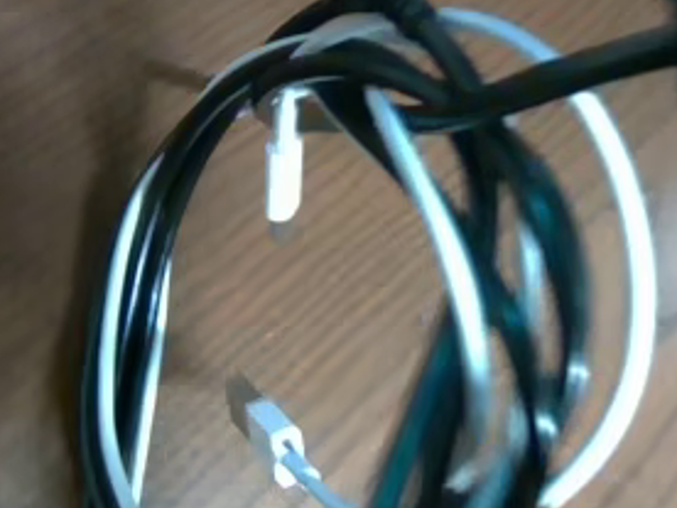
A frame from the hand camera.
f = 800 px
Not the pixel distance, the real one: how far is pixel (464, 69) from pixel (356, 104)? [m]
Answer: about 0.021 m
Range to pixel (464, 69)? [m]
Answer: about 0.110 m
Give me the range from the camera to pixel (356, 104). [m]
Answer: about 0.125 m
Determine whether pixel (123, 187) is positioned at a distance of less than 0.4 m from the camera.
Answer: yes
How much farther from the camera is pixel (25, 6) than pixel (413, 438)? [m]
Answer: about 0.103 m
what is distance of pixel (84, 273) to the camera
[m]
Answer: about 0.201 m
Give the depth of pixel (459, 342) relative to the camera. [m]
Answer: about 0.103 m
